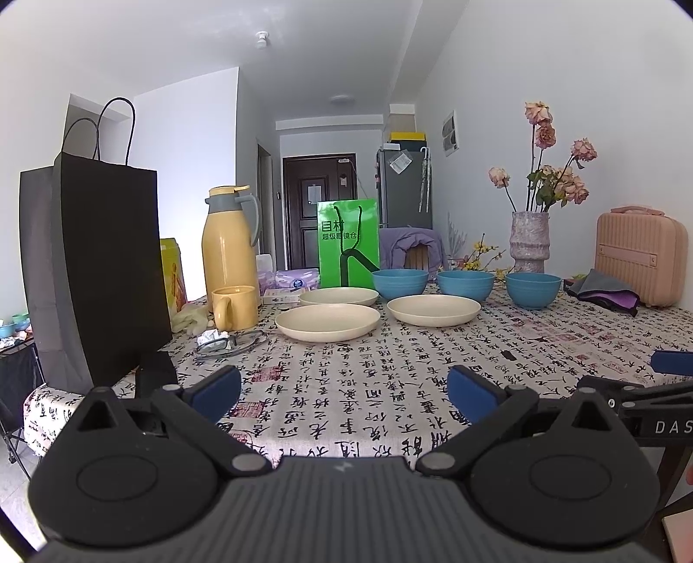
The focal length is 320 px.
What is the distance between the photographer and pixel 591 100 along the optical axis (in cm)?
79.6

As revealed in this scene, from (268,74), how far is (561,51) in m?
3.090

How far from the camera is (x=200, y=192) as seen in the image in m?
2.937

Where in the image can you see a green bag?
(348, 242)

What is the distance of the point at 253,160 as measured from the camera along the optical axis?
353.2cm

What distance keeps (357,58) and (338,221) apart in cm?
286.7

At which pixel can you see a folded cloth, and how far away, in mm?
(606, 292), 625 mm

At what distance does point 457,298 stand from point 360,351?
32.1 centimetres

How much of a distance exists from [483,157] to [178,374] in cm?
220.3

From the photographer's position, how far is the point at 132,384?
37.4 centimetres

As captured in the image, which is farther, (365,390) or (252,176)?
(252,176)

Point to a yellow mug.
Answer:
(234, 307)

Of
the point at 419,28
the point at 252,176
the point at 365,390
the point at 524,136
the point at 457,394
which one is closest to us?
the point at 457,394

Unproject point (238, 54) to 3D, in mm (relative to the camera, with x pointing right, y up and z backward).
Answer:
(-1042, 2295, -2438)

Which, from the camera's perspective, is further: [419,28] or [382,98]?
[382,98]

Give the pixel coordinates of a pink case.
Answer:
[639, 255]

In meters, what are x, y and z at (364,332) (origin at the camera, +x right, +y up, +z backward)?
(0.034, -0.077, -0.561)

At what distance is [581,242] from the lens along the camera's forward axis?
1044 millimetres

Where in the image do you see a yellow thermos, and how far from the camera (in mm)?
[229, 242], 747 mm

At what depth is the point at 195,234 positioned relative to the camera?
301.8cm

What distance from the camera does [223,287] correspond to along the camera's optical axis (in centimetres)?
75.9

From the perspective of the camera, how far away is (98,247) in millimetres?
359

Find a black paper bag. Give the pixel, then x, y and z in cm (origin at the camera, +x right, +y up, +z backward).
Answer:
(99, 264), at (-35.0, 3.4, -36.4)
